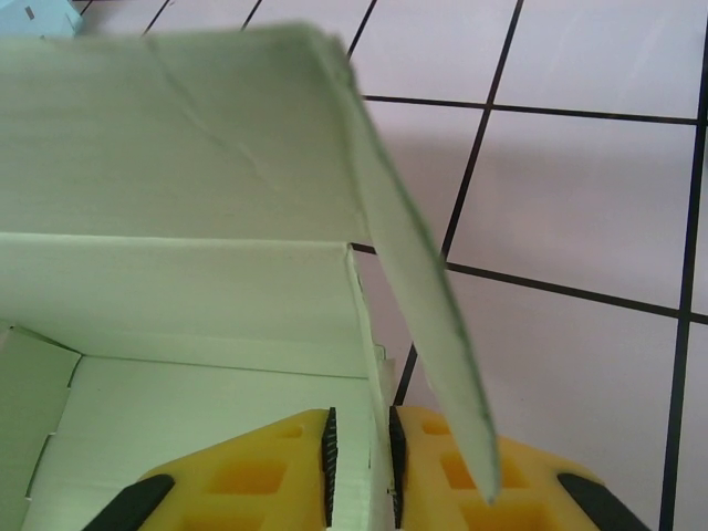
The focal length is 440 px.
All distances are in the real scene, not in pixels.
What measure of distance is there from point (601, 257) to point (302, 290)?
0.470 ft

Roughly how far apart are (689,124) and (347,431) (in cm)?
21.5

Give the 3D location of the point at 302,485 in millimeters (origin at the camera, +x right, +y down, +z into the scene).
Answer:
(-7, 30, 61)

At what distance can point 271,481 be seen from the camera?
70mm

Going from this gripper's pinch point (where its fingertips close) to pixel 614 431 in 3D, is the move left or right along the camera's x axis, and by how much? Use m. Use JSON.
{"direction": "right", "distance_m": 0.096}

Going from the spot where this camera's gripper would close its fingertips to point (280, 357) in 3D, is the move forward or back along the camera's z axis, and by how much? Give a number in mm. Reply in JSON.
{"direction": "forward", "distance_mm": 85}

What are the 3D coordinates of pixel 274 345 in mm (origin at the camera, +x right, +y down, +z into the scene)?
(-30, 29, 165)

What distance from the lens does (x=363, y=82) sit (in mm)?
276

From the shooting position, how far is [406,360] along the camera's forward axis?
0.194 meters

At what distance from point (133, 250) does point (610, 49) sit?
0.857 feet

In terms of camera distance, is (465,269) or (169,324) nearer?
(169,324)

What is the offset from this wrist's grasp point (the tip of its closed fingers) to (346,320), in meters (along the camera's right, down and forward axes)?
(-0.004, -0.019, 0.040)

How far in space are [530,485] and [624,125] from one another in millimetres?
216

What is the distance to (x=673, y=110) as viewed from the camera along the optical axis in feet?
0.696

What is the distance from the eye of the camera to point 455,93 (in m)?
0.252

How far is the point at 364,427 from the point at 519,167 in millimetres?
147

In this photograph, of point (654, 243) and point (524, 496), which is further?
point (654, 243)

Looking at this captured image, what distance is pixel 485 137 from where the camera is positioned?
0.234 meters

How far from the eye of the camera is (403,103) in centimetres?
25.9

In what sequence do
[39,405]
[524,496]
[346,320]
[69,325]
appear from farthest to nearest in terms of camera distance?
[39,405], [69,325], [346,320], [524,496]

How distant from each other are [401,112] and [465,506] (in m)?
0.236

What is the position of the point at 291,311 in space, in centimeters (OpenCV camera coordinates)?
(-1.9, 1.2, 13.3)

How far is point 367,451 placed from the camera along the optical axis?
0.181 metres

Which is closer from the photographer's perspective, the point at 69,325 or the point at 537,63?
the point at 69,325

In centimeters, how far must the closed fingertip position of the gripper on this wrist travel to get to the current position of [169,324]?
9.8

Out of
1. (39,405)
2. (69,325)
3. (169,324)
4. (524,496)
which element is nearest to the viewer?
(524,496)

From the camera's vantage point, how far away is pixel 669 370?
0.166 m
